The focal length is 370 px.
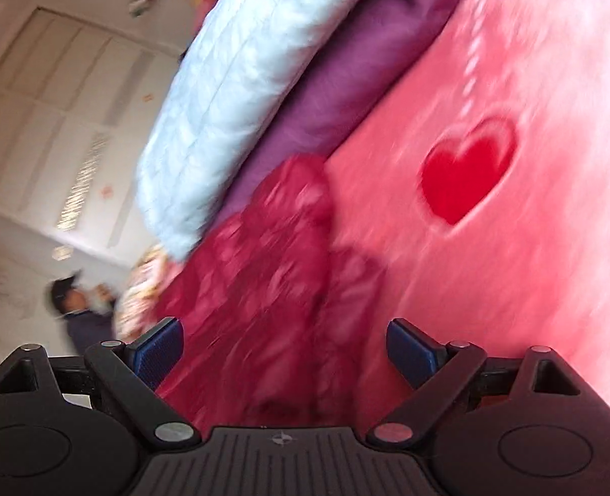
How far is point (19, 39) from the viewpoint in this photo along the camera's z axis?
186.9 cm

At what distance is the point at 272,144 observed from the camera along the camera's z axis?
322 mm

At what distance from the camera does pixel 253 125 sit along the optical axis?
0.302 meters

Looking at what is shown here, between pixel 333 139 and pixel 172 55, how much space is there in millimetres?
2682

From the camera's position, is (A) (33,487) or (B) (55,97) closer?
(A) (33,487)

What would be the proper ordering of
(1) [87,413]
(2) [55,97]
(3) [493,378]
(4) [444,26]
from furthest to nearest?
1. (2) [55,97]
2. (4) [444,26]
3. (3) [493,378]
4. (1) [87,413]

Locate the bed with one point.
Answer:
(558, 166)

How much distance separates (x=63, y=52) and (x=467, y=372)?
305.9cm

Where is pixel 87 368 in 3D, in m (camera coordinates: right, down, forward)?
(-0.055, 0.031, 0.080)

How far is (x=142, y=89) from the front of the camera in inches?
91.39

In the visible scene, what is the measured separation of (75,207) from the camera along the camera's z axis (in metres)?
2.138

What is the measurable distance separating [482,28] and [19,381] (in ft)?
0.902

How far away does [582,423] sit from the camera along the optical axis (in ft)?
0.169

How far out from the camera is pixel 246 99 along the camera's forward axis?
28.7 centimetres

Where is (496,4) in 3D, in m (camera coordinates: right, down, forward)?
(0.122, -0.151, 0.175)

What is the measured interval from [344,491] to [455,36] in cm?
26.1

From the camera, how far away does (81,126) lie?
2.142m

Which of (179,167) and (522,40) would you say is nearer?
(522,40)
